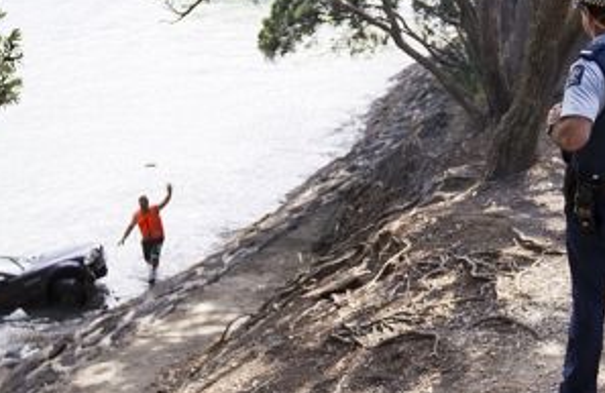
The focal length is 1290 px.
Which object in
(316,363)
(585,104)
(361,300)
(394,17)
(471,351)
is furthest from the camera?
(394,17)

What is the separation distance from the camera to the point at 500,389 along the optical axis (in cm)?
735

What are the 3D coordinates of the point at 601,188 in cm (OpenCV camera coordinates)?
(141, -4, 604)

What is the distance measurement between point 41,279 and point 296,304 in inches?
359

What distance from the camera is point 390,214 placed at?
1713 cm

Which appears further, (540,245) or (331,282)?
(331,282)

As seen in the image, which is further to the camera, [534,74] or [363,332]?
[534,74]

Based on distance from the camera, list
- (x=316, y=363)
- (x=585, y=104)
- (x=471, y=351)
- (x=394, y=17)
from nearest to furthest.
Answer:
1. (x=585, y=104)
2. (x=471, y=351)
3. (x=316, y=363)
4. (x=394, y=17)

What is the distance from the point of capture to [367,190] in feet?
76.4

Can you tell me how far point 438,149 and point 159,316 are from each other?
6.53 m

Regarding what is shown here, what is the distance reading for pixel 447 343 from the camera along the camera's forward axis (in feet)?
28.5

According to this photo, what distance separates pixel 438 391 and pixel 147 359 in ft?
28.6

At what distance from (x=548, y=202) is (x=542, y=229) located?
1.32 meters

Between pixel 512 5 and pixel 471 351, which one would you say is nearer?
pixel 471 351

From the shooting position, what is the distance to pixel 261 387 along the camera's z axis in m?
9.88

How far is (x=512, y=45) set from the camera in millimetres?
18095

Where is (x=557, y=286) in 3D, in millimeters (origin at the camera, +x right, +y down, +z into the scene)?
(1870, 661, 9442)

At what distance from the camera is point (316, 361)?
9923mm

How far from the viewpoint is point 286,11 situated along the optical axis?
2435cm

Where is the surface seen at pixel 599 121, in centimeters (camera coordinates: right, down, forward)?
(141, -35, 603)

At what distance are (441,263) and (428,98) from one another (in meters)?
23.0

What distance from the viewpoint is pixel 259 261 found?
70.0ft

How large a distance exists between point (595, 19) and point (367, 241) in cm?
934
